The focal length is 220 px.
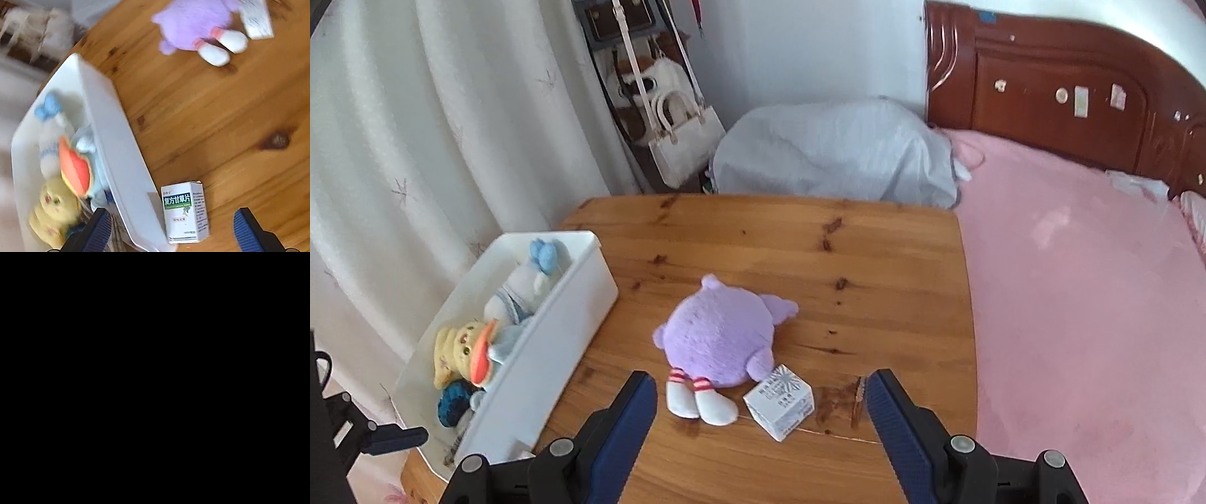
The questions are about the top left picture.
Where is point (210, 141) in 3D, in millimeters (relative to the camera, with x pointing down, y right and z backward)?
(19, 68, -258)

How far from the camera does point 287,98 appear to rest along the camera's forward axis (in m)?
0.217

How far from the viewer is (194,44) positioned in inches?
11.14

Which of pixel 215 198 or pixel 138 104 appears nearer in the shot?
pixel 215 198

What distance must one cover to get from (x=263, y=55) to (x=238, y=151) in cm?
13.2

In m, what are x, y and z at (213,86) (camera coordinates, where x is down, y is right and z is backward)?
(-0.054, 0.076, -0.277)

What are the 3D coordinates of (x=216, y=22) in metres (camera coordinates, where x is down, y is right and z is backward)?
(-0.146, 0.081, -0.266)

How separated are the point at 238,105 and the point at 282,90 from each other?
0.059m

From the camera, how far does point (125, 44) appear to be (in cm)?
41.0

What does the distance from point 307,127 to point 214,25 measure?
0.590 ft

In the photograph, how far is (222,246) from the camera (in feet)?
0.692

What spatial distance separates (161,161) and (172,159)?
0.017m

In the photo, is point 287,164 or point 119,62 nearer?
point 287,164

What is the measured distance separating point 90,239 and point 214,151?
19.7cm

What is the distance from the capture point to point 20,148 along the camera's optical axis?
15.50 inches

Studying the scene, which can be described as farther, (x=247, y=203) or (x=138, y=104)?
(x=138, y=104)

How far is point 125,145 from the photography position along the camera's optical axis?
279 mm

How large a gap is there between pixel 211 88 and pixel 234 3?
141 millimetres

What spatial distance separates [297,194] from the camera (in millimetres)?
183

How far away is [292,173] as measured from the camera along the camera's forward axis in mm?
193

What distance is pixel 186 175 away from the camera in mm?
264
